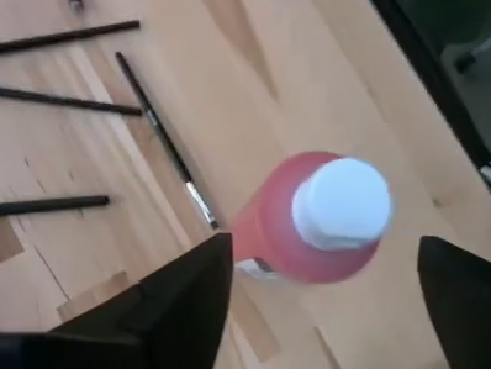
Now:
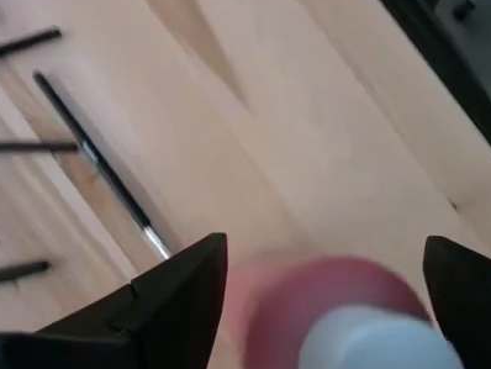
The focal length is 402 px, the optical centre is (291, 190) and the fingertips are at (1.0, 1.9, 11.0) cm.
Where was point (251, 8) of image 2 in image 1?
[290, 26]
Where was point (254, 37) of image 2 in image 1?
[290, 49]
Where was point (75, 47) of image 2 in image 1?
[150, 37]
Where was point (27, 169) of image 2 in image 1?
[101, 124]
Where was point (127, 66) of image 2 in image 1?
[188, 57]
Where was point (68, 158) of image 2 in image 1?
[133, 120]
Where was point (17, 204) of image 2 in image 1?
[90, 150]
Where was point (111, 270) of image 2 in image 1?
[156, 212]
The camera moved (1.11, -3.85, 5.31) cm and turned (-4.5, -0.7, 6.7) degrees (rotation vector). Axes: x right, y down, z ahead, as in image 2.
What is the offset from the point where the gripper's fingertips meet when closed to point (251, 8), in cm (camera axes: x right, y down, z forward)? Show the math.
Same point in image 1: (290, 26)
Lens distortion: small
Without the rotation = (290, 26) rotated by (4.5, 0.7, -6.7) degrees = (273, -11)
Shift in x = 273 - 251 = 22 px
Pixels from centre = 273 - 291 = -18 px
Depth = (focal length * move right - pixels from centre * move ahead) / shift = (402 * 1.11 - (-18) * 5.31) / 22 = (446.22 - (-95.58)) / 22 = 541.8 / 22 = 24.6 cm
Right of the camera ~ -2.5 cm
Down from the camera ~ -11.3 cm
From the fingertips = (right, down, depth) - fingertips = (-2.5, -11.3, 24.6) - (1.0, 1.9, 11.0) = (-3.5, -13.2, 13.6) cm
Between the fingers? no
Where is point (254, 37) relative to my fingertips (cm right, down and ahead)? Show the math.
Same point in image 1: (290, 49)
Lens distortion: small
Without the rotation = (290, 49) rotated by (4.5, 0.7, -6.7) degrees = (276, 13)
Shift in y = 13 - 37 = -24 px
Pixels from centre = 13 - 190 = -177 px
Depth = (focal length * move down - pixels from centre * move ahead) / shift = (402 * (-3.85) - (-177) * 5.31) / (-24) = (-1547.7 - (-939.87)) / (-24) = -607.83 / (-24) = 25.3 cm
Right of the camera = (x - centre x) * depth / focal length = (254 - 291) * 25.3 / 402 = -2.3 cm
Down from the camera = (y - centre y) * depth / focal length = (37 - 190) * 25.3 / 402 = -9.6 cm
From the fingertips = (right, down, depth) - fingertips = (-2.3, -9.6, 25.3) - (1.0, 1.9, 11.0) = (-3.3, -11.5, 14.3) cm
Between the fingers? no
